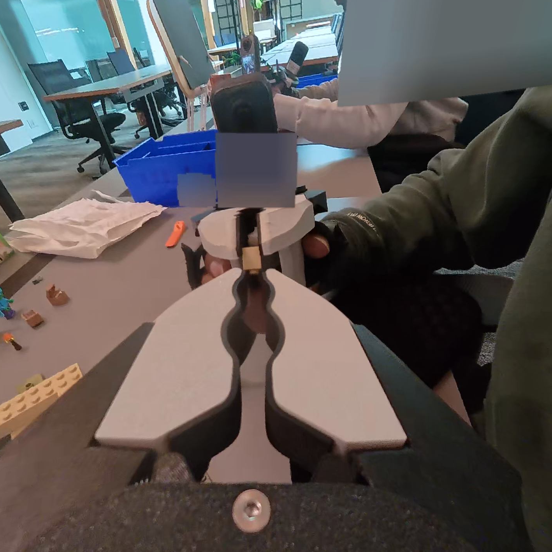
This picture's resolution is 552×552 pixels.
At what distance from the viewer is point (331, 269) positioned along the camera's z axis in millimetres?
321

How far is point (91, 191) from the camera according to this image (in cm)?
75.7

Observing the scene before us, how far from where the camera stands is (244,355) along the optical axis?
29.8 cm

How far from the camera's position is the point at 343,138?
781 millimetres

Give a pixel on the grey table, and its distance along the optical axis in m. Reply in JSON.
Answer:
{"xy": [109, 285], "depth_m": 0.444}

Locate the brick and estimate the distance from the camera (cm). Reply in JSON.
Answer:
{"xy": [252, 259], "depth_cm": 13.7}

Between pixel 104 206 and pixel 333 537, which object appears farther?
pixel 104 206

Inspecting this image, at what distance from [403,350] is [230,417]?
252 millimetres

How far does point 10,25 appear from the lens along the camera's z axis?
4.672 meters

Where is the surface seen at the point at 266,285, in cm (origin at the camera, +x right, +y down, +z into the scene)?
(-0.4, 0.4, 11.9)

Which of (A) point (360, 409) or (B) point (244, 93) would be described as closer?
(A) point (360, 409)

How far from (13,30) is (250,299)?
703.1cm

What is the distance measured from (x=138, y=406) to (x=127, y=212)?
0.587 meters

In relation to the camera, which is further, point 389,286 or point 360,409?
point 389,286

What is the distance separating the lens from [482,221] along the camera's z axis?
0.321 meters

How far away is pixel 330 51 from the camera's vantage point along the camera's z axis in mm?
2304

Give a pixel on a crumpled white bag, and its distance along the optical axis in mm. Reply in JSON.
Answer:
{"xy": [86, 224], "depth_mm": 522}

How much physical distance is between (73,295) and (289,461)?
1.242ft

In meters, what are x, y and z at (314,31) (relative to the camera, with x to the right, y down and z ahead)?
(0.441, -2.833, 3.880)

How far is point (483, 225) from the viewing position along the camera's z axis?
0.324 metres
